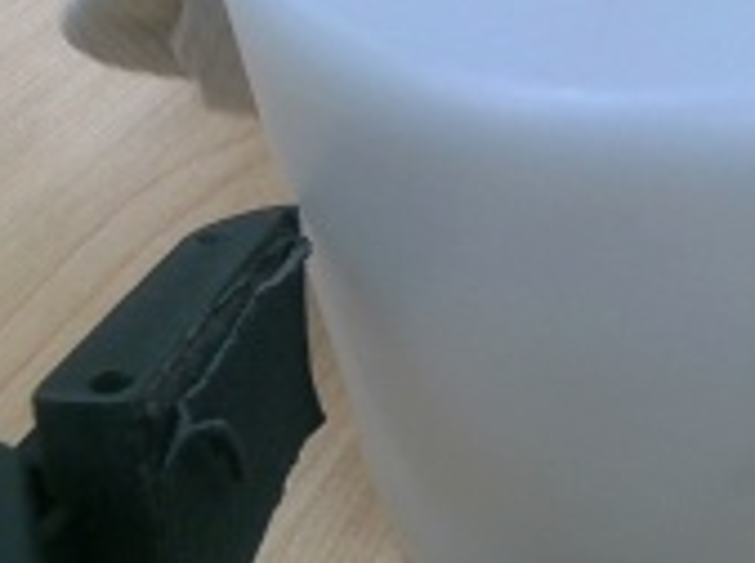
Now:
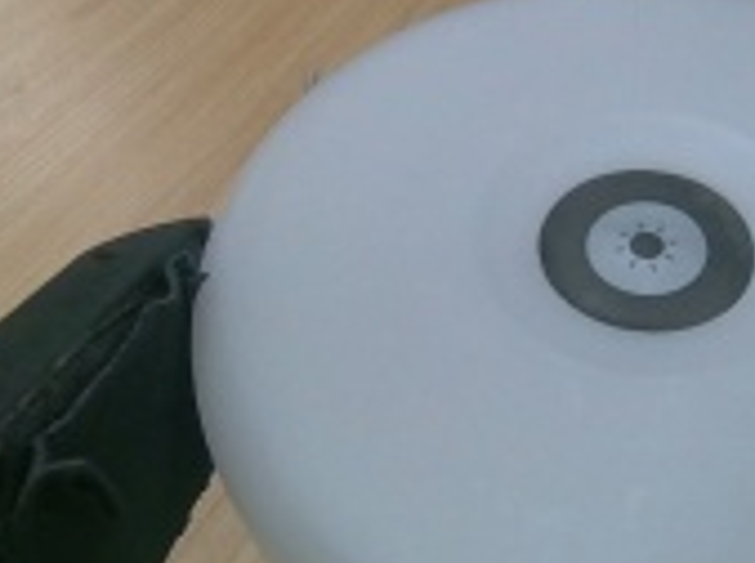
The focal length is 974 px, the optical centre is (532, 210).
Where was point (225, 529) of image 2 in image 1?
hidden
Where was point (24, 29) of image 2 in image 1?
out of view
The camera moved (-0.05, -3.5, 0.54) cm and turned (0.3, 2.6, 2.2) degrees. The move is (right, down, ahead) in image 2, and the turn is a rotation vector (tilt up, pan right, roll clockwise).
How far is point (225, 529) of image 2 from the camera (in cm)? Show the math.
Same point in image 1: hidden, so can't triangulate
Estimated depth ≈ 19.6 cm
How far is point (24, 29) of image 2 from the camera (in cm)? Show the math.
Same point in image 1: out of view, so can't triangulate
Estimated depth ≈ 30.7 cm
